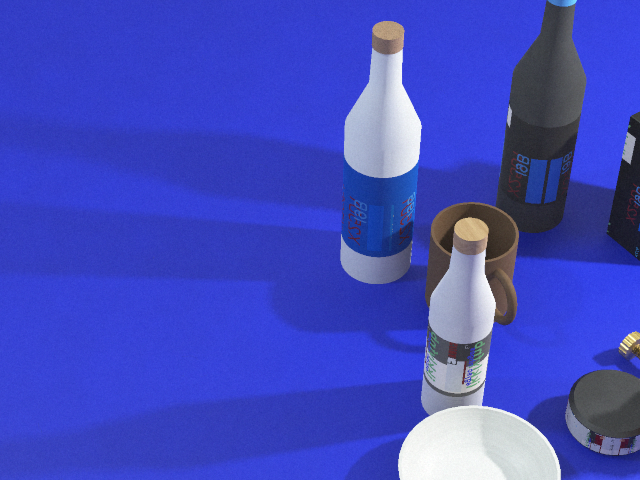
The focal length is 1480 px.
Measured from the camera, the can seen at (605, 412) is 1.40 meters away.
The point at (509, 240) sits 1.52 meters from the camera.
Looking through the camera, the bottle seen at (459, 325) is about 1.34 meters away.
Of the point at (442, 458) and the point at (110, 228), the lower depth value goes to the point at (442, 458).
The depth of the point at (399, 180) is 1.47 meters.
